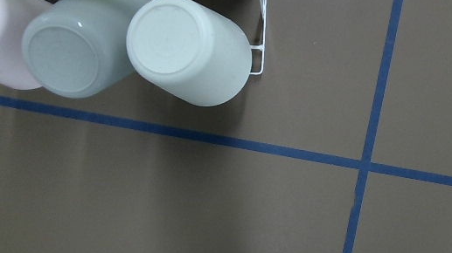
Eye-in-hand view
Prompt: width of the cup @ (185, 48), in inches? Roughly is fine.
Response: 2 inches

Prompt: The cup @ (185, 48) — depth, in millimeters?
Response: 247 millimeters

